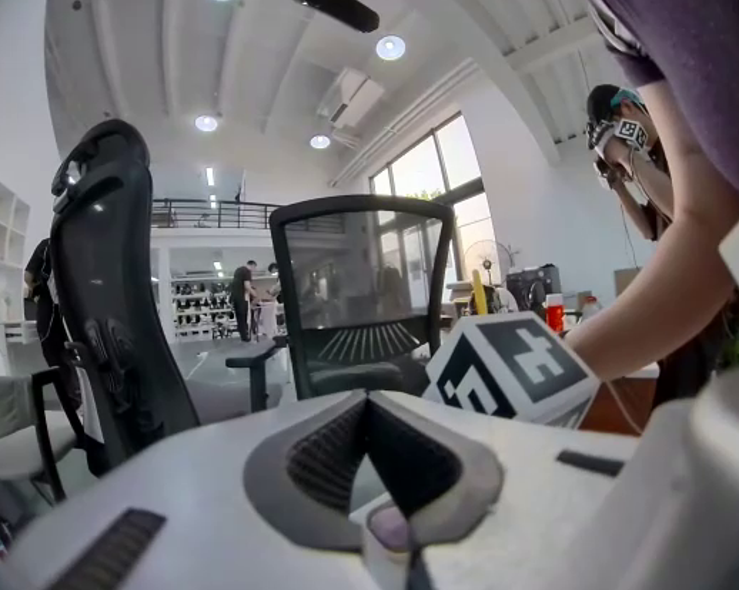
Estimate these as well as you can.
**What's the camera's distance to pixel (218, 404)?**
The camera is 0.539 m from pixel (218, 404).

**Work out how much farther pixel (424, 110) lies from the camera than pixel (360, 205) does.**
Something like 2.943 m.

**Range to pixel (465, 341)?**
That's 0.113 m.

